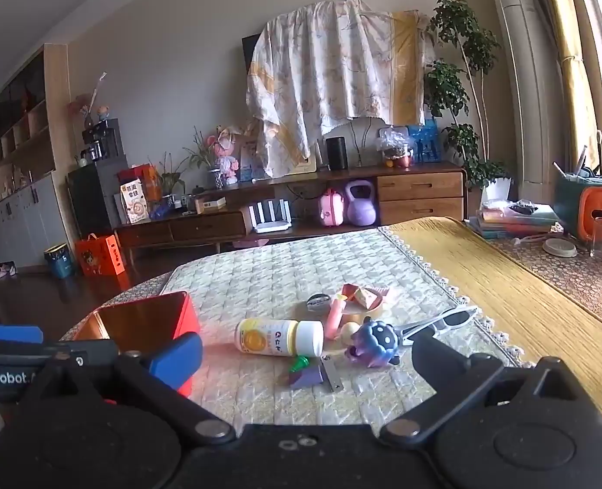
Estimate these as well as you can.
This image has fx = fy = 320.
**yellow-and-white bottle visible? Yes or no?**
Yes

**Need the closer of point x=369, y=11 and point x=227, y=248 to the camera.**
Point x=369, y=11

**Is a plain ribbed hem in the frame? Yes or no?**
No

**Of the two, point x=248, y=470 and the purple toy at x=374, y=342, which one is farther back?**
The purple toy at x=374, y=342

